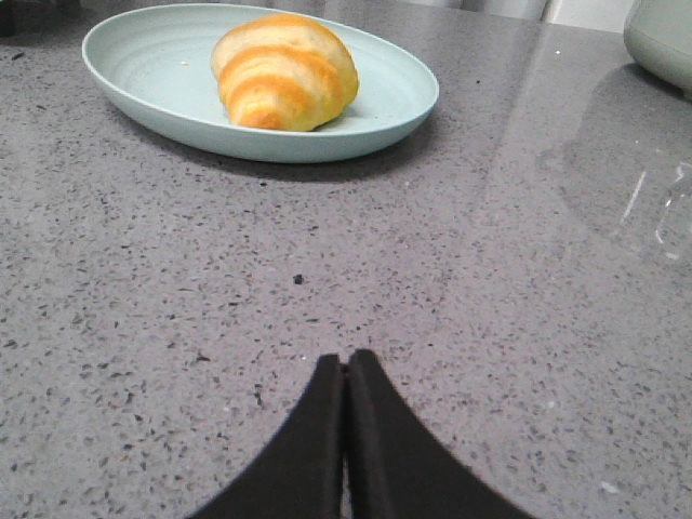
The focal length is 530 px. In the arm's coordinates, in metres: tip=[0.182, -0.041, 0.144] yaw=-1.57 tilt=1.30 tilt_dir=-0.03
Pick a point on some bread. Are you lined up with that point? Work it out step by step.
Bread: at (283, 72)
Where the gripper would land if lowered straight down: (336, 486)
Error right in the image ≈ -0.032 m
Error up in the image ≈ 0.198 m
Image right, in the arm's axes = (cos(yaw), sin(yaw)) = (cos(-1.57), sin(-1.57)) = (0.001, -1.000)
Image up, in the arm's axes = (-sin(yaw), cos(yaw)) = (1.000, 0.001)
Move = error right × image right + error up × image up = -0.032 × (0.001, -1.000) + 0.198 × (1.000, 0.001) = (0.198, 0.032) m
Goal = tip + move = (0.182, -0.041) + (0.198, 0.032) = (0.380, -0.009) m
Distance to move = √(0.198² + 0.032²) = 0.201 m
Lined up (within 0.02 m)? 0.201 ≥ 0.02, so no
